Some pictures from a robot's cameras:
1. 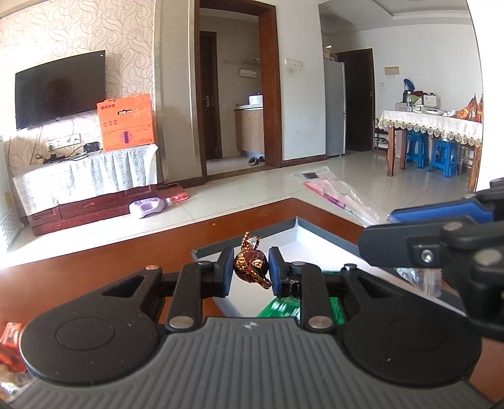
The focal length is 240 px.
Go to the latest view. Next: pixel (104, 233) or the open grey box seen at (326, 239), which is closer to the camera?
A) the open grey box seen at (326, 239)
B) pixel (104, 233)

A

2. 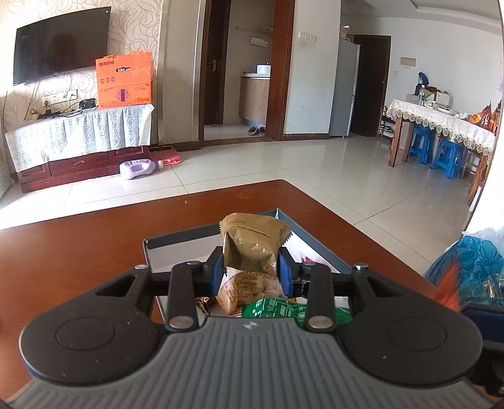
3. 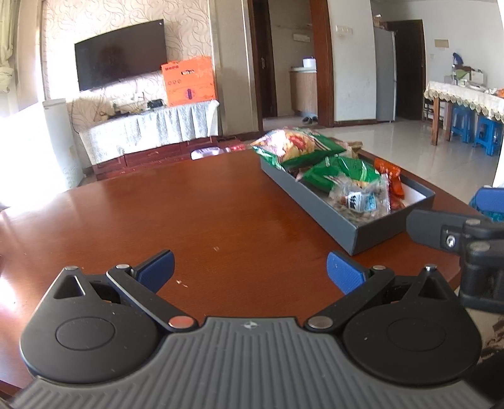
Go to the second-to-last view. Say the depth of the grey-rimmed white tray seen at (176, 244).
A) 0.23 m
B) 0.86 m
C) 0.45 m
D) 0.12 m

A

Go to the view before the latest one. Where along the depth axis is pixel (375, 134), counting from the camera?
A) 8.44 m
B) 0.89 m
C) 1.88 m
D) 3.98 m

D

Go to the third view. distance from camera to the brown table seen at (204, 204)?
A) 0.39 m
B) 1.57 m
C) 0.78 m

A

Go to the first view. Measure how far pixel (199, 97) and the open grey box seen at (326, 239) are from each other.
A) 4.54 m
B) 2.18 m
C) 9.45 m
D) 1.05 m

B

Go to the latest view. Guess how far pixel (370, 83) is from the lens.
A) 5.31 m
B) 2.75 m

B

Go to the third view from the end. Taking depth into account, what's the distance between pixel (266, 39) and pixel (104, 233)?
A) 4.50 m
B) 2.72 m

B

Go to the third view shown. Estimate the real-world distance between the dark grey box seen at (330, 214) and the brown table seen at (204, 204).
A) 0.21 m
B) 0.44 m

A

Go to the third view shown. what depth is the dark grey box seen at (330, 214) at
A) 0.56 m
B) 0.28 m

B

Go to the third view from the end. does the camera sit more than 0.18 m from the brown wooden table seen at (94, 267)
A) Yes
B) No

A

